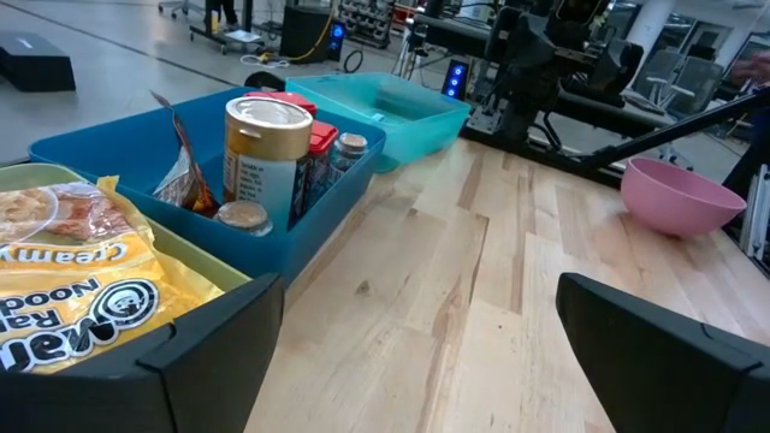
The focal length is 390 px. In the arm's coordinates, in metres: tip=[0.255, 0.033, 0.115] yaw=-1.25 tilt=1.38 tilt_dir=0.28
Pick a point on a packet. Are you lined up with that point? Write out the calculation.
Packet: pixel (94, 288)
Spot straight below the gripper: below the image
Offset right in the image: about -0.118 m
Offset up in the image: about 0.034 m
Image right, in the arm's axes = (cos(yaw), sin(yaw)) = (cos(-1.25), sin(-1.25)) = (0.315, -0.949)
Image up, in the arm's axes = (-sin(yaw), cos(yaw)) = (0.949, 0.315)
Move = offset right * image right + offset up * image up = -0.118 * (0.315, -0.949) + 0.034 * (0.949, 0.315) = (-0.005, 0.123) m
Target = tip + move = (0.255, 0.033) + (-0.005, 0.123) = (0.250, 0.156) m
Distance to move = sqrt((-0.005)^2 + 0.123^2) = 0.123 m
Lined up (within 0.02 m)? 0.123 >= 0.02, so no
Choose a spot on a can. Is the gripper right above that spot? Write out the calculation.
Can: pixel (268, 125)
Spot straight below the gripper: below the image
Offset right in the image: about -0.084 m
Offset up in the image: about 0.162 m
Image right, in the arm's axes = (cos(yaw), sin(yaw)) = (cos(-1.25), sin(-1.25)) = (0.315, -0.949)
Image up, in the arm's axes = (-sin(yaw), cos(yaw)) = (0.949, 0.315)
Move = offset right * image right + offset up * image up = -0.084 * (0.315, -0.949) + 0.162 * (0.949, 0.315) = (0.127, 0.131) m
Target = tip + move = (0.255, 0.033) + (0.127, 0.131) = (0.382, 0.164) m
Distance to move = sqrt(0.127^2 + 0.131^2) = 0.182 m
Lined up (within 0.02 m)? 0.182 >= 0.02, so no
